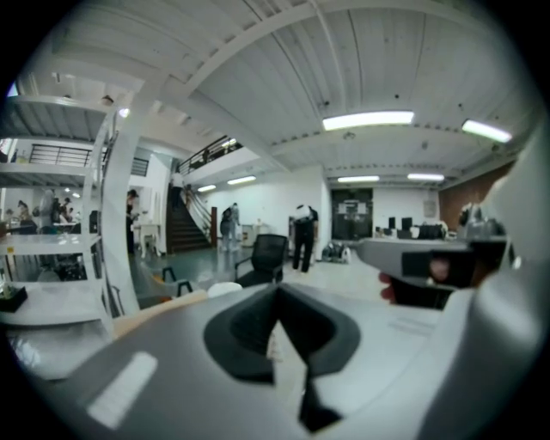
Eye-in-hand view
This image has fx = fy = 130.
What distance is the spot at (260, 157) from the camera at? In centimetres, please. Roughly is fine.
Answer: Its depth is about 276 centimetres.
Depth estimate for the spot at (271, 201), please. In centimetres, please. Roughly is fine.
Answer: 398 centimetres from the camera.
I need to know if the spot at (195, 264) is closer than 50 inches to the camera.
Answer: No.
